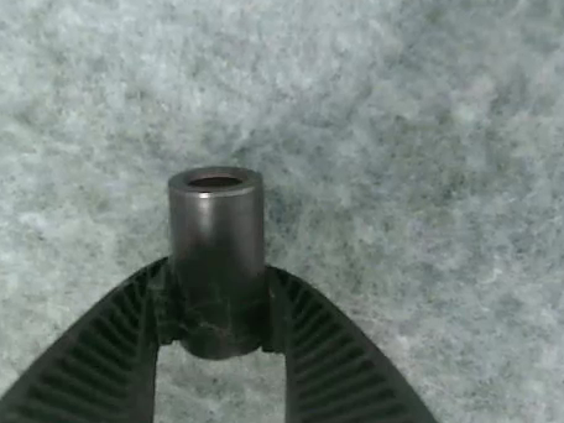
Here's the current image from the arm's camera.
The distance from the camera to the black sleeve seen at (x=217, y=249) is 10.4 cm.
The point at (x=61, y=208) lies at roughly 12.1 cm from the camera.
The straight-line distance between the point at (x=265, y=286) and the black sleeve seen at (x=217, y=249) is 1.6 cm.
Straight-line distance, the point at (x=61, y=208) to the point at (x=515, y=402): 11.9 cm.
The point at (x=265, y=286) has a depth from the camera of 11.5 cm.
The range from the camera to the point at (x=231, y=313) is 10.8 cm.
